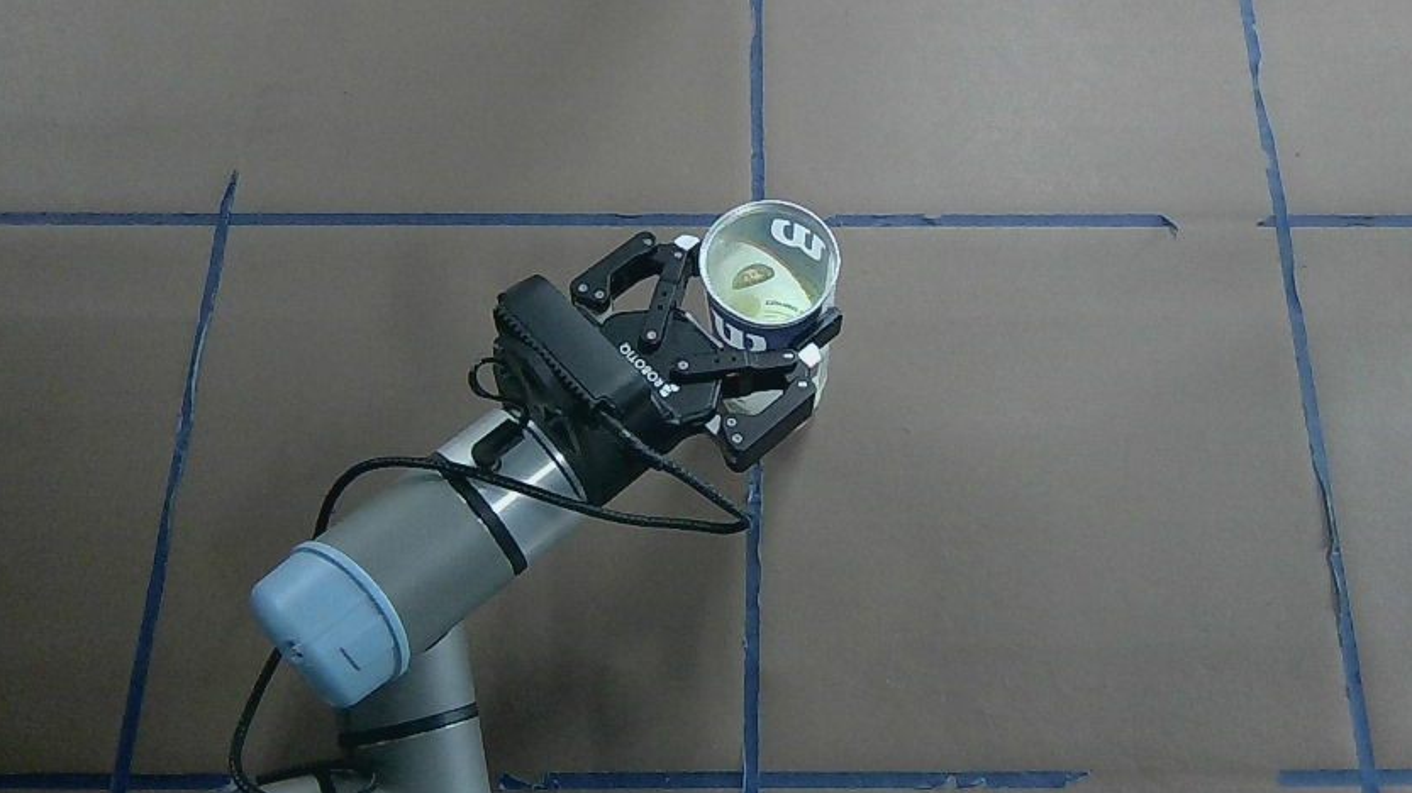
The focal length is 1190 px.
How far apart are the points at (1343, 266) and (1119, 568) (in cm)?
29.8
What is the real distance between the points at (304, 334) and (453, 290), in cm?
11.0
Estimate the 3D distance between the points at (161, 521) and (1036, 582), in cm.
59.9
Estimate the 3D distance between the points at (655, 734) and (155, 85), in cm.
63.8
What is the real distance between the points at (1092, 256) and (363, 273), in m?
0.545
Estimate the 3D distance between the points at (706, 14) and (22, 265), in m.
0.551
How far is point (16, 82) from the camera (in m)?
0.935
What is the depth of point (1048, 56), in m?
0.948
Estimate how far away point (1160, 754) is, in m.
0.765
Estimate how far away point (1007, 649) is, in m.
0.787
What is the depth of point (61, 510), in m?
0.817
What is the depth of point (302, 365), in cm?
85.3
